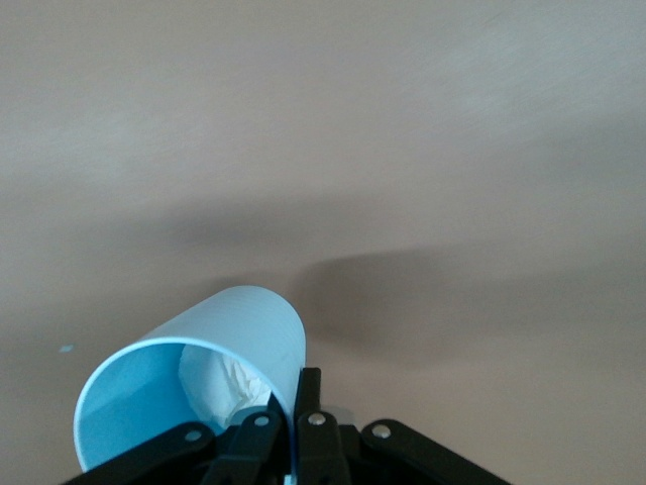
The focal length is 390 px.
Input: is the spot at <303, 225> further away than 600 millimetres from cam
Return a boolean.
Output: false
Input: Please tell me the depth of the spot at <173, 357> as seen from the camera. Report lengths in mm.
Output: about 181 millimetres
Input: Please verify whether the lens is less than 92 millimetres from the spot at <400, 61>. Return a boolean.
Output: false
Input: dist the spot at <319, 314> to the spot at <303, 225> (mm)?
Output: about 60 millimetres
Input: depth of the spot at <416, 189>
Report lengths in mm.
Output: about 228 millimetres
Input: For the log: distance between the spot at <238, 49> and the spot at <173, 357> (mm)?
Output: about 171 millimetres
